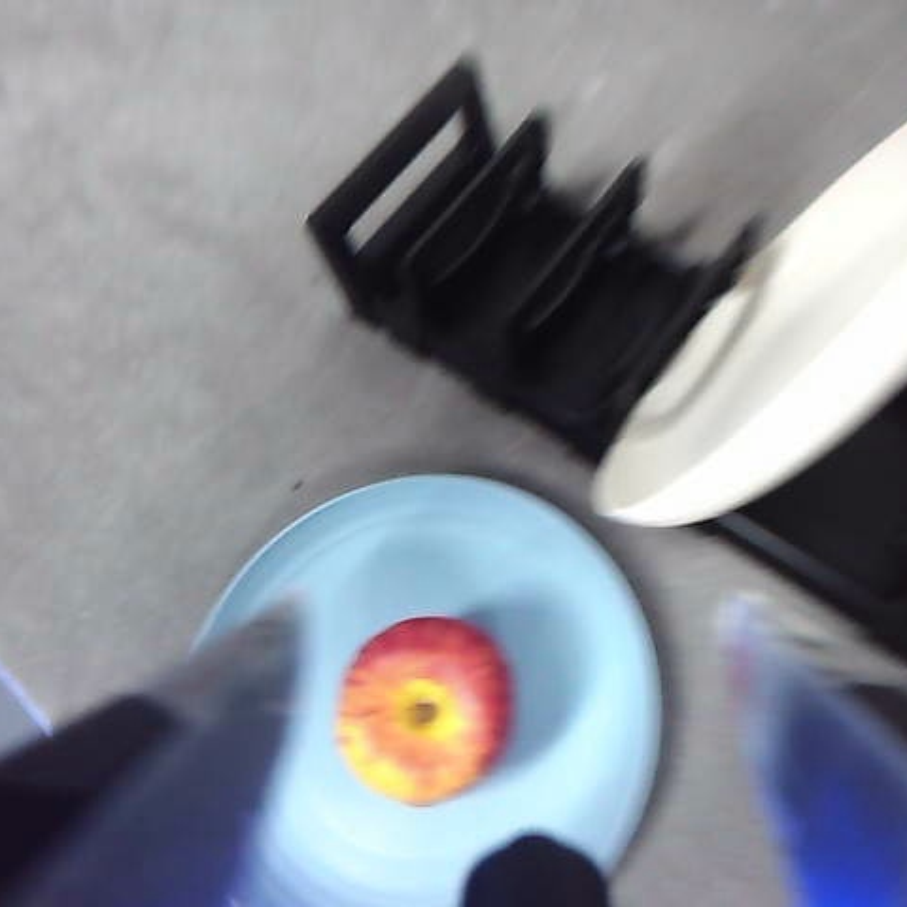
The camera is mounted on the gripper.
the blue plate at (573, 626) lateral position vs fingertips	24 mm right.
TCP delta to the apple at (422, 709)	36 mm left / 128 mm down / 140 mm forward.
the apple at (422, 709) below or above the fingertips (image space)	Below.
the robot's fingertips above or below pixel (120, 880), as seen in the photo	Above.
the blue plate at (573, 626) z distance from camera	377 mm.
